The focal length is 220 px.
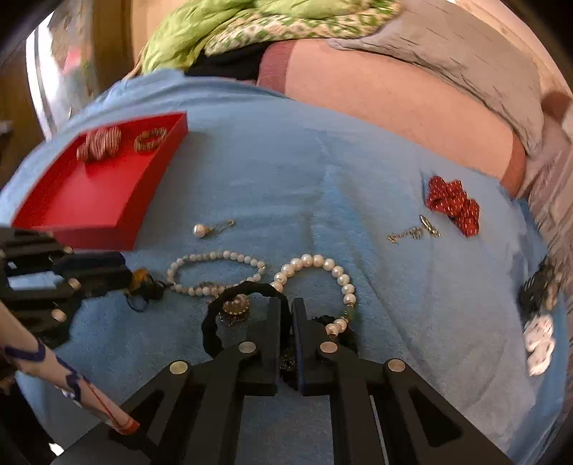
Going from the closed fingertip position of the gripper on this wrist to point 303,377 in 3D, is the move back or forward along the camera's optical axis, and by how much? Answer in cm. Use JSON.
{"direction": "back", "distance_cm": 6.2}

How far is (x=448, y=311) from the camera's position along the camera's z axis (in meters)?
0.157

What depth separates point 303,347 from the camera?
0.081 metres

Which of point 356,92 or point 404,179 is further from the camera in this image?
point 356,92

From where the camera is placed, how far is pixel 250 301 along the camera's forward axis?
153mm

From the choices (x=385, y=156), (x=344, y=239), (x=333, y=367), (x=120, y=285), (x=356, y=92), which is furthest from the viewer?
(x=356, y=92)

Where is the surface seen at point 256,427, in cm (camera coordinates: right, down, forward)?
(-1.6, 11.0, 9.9)

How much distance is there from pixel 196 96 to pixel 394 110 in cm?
45.8

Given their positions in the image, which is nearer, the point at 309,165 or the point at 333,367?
the point at 333,367

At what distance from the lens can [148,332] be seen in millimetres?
126

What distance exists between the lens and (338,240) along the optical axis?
0.193 m

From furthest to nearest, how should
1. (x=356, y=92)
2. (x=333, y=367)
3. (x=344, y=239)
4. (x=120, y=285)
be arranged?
(x=356, y=92), (x=344, y=239), (x=120, y=285), (x=333, y=367)

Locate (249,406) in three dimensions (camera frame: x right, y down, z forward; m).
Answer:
(-0.020, 0.098, 0.108)

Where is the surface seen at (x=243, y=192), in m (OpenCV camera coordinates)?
(-0.040, -0.056, 0.219)

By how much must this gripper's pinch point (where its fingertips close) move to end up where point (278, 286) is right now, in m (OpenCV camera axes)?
(-0.004, -0.008, 0.028)

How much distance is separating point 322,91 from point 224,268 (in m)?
0.489

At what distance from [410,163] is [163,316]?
39.8 cm

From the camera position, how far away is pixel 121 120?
0.315 metres

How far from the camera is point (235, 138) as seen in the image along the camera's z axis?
286 millimetres

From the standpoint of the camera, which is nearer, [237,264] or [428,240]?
[237,264]

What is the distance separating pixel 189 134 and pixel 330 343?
34.2 centimetres

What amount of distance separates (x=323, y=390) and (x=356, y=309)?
95mm

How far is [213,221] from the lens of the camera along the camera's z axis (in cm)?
19.3

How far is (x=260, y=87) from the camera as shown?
44.3cm

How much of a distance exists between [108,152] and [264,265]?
301mm

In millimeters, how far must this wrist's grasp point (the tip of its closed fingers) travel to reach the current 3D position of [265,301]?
28

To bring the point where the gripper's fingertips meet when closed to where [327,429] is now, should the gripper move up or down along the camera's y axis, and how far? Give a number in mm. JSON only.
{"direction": "down", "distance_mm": 78}
